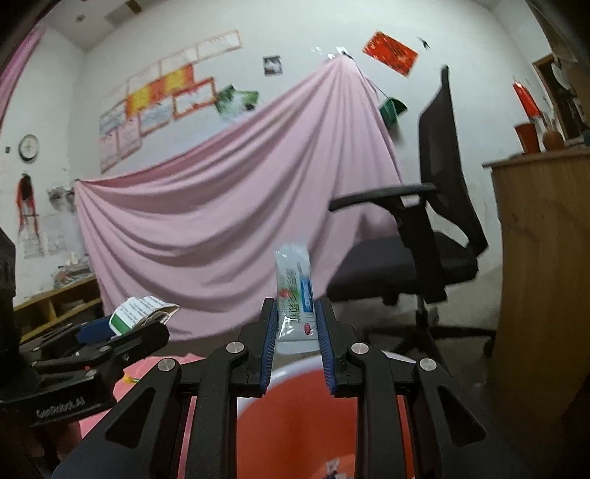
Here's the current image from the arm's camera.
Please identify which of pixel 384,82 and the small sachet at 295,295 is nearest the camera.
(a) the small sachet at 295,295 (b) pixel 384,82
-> a
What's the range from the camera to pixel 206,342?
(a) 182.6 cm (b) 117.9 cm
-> b
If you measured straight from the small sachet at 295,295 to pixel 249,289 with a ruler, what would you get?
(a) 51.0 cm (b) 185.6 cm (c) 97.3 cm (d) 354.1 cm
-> c
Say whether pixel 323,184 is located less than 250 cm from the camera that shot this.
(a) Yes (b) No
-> a
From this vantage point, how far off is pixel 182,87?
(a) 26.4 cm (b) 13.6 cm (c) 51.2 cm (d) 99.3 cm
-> d
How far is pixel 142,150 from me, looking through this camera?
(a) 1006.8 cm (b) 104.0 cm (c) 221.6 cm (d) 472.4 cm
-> b
